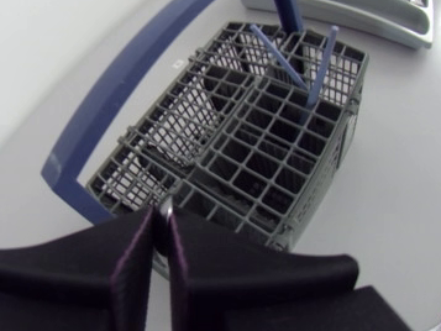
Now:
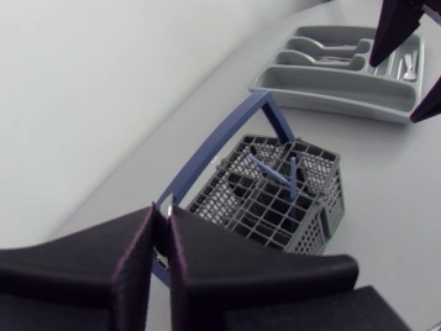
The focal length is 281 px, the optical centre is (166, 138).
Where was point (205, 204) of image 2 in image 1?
[173, 109]
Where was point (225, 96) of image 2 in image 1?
hidden
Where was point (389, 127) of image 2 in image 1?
[399, 49]
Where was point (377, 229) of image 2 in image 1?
[395, 165]
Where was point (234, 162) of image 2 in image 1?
[215, 52]
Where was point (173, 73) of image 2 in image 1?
out of view
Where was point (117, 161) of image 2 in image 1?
[64, 71]
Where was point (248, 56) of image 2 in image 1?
out of view
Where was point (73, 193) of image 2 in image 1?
[12, 111]
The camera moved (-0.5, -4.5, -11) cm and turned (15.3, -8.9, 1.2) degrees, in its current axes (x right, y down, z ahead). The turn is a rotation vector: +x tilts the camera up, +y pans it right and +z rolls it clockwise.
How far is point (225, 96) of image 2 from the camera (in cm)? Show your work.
Same point in image 1: hidden, so can't triangulate
Depth ~ 71.6 cm
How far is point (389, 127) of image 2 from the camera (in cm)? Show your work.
Same point in image 1: (399, 49)
Lens distortion: too large to triangulate
Depth ~ 36.1 cm
